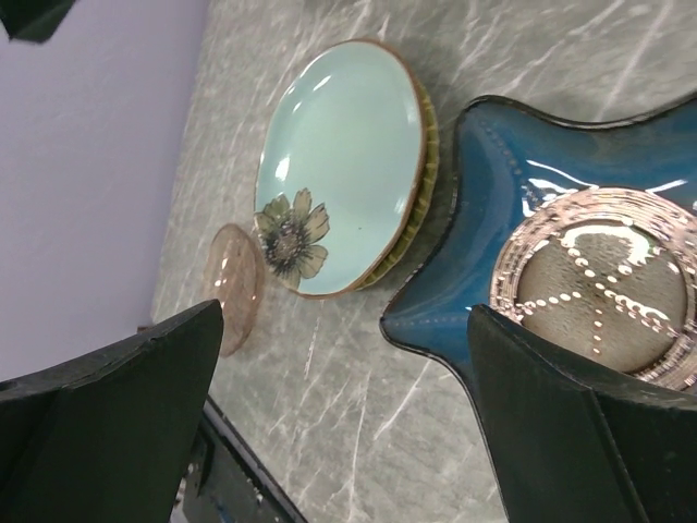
I want to know how far the point at <646, 221> is from the camera. Answer in cm. Leave out the unit.
Answer: 18.8
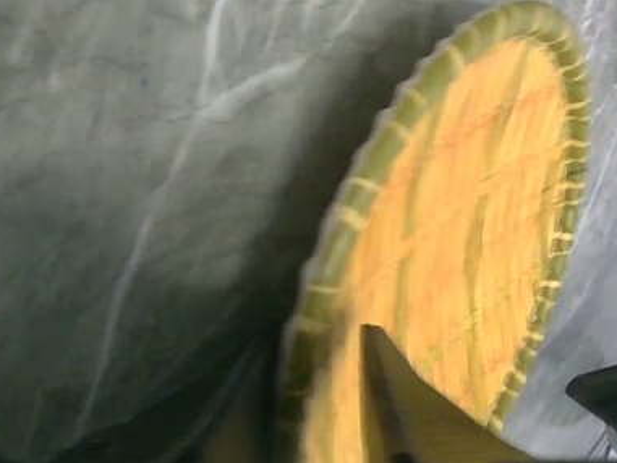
I want to know how far the point at <557, 450> is from the camera. Answer in cm. Leave out the unit.
Answer: 52.4
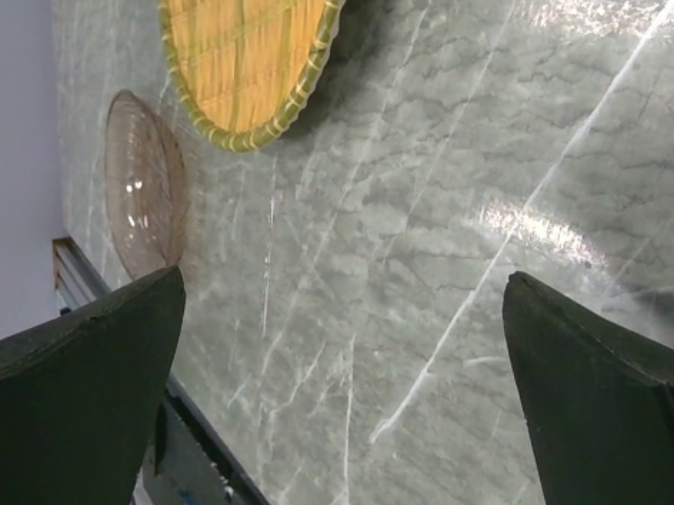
I want to know how far the point at <343, 26> is from the camera. Answer in cm. Leave out the unit.
Answer: 23.0
